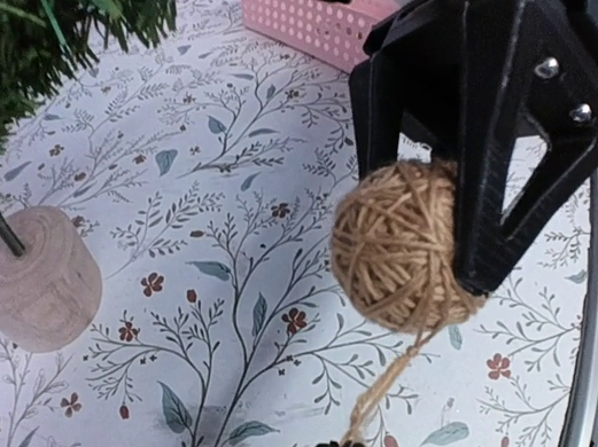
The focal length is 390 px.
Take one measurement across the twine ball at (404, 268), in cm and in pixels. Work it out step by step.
Real size ≈ 4.8 cm
Edge pixels: (383, 168), (419, 333)
Size in pixels = √((419 - 383)² + (333 - 168)²) = 169 px
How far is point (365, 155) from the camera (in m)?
0.136
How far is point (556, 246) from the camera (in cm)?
29.6
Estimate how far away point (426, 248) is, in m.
0.095
